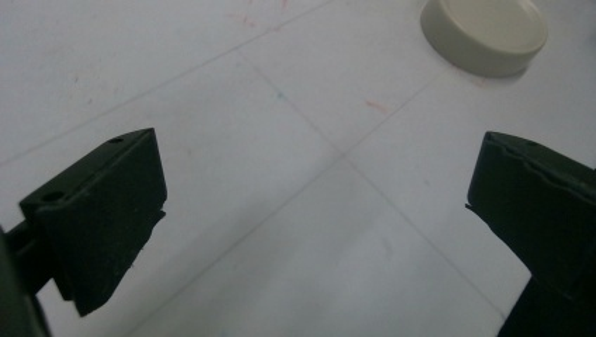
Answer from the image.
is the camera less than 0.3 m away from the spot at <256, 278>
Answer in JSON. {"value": true}
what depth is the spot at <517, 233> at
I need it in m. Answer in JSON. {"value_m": 0.07}
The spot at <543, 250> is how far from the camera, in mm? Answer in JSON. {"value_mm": 65}
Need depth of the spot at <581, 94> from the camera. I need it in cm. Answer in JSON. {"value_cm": 22}
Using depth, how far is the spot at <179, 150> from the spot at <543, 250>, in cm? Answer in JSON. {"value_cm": 14}
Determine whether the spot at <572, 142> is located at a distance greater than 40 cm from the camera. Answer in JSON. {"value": false}
